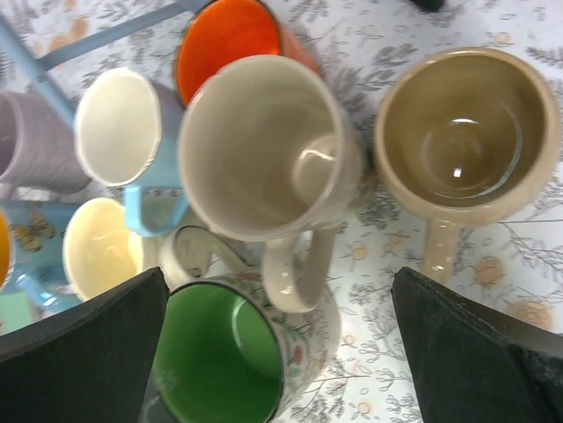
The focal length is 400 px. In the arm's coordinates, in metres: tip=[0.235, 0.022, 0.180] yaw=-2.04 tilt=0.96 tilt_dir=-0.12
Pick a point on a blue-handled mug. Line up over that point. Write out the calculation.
Blue-handled mug: pixel (12, 229)
Spot straight below the gripper: (381, 249)
Offset right in the image ≈ -0.276 m
Offset up in the image ≈ 0.015 m
Image right, in the arm's axes = (cos(yaw), sin(yaw)) = (cos(-2.04), sin(-2.04)) = (-0.452, -0.892)
Image up, in the arm's axes = (-sin(yaw), cos(yaw)) = (0.892, -0.452)
Move = offset right × image right + offset up × image up = -0.276 × (-0.452, -0.892) + 0.015 × (0.892, -0.452) = (0.138, 0.239) m
New position = tip + move = (0.235, 0.022) + (0.138, 0.239) = (0.373, 0.261) m
Length of the move = √(0.138² + 0.239²) = 0.276 m
Lined up before moving (within 0.02 m)? 0.276 ≥ 0.02, so no
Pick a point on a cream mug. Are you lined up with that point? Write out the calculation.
Cream mug: pixel (275, 165)
Spot straight below the gripper: (381, 249)
Offset right in the image ≈ -0.064 m
Offset up in the image ≈ 0.062 m
Image right, in the arm's axes = (cos(yaw), sin(yaw)) = (cos(-2.04), sin(-2.04)) = (-0.452, -0.892)
Image up, in the arm's axes = (-sin(yaw), cos(yaw)) = (0.892, -0.452)
Move = offset right × image right + offset up × image up = -0.064 × (-0.452, -0.892) + 0.062 × (0.892, -0.452) = (0.084, 0.029) m
New position = tip + move = (0.235, 0.022) + (0.084, 0.029) = (0.319, 0.051) m
Length of the move = √(0.084² + 0.029²) = 0.089 m
Lined up (within 0.02 m)? 0.089 ≥ 0.02, so no
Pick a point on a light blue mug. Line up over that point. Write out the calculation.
Light blue mug: pixel (129, 111)
Spot straight below the gripper: (381, 249)
Offset right in the image ≈ -0.160 m
Offset up in the image ≈ 0.102 m
Image right, in the arm's axes = (cos(yaw), sin(yaw)) = (cos(-2.04), sin(-2.04)) = (-0.452, -0.892)
Image up, in the arm's axes = (-sin(yaw), cos(yaw)) = (0.892, -0.452)
Move = offset right × image right + offset up × image up = -0.160 × (-0.452, -0.892) + 0.102 × (0.892, -0.452) = (0.163, 0.097) m
New position = tip + move = (0.235, 0.022) + (0.163, 0.097) = (0.398, 0.119) m
Length of the move = √(0.163² + 0.097²) = 0.190 m
Lined up before moving (within 0.02 m)? 0.190 ≥ 0.02, so no
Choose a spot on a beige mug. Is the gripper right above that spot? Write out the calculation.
Beige mug: pixel (467, 128)
Spot straight below the gripper: (381, 249)
Offset right in the image ≈ 0.062 m
Offset up in the image ≈ 0.084 m
Image right, in the arm's axes = (cos(yaw), sin(yaw)) = (cos(-2.04), sin(-2.04)) = (-0.452, -0.892)
Image up, in the arm's axes = (-sin(yaw), cos(yaw)) = (0.892, -0.452)
Move = offset right × image right + offset up × image up = 0.062 × (-0.452, -0.892) + 0.084 × (0.892, -0.452) = (0.047, -0.093) m
New position = tip + move = (0.235, 0.022) + (0.047, -0.093) = (0.282, -0.071) m
Length of the move = √(0.047² + (-0.093)²) = 0.104 m
Lined up (within 0.02 m)? 0.104 ≥ 0.02, so no
